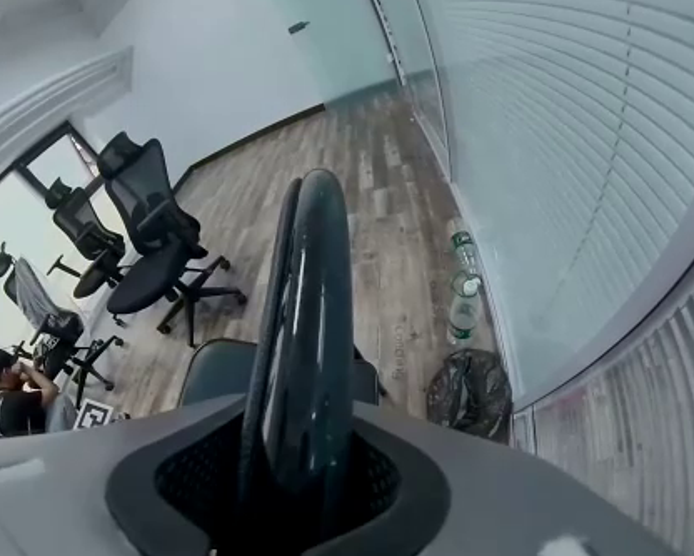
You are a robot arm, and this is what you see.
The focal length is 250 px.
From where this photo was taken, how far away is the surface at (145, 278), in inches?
Approx. 36.6 in

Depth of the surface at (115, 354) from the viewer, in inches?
Approx. 50.0 in

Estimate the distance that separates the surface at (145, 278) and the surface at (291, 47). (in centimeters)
Approx. 275.3 cm

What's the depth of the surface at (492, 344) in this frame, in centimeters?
Approx. 82.9 cm

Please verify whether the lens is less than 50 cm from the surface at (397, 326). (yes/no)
No

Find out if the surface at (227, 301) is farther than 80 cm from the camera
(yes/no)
Yes

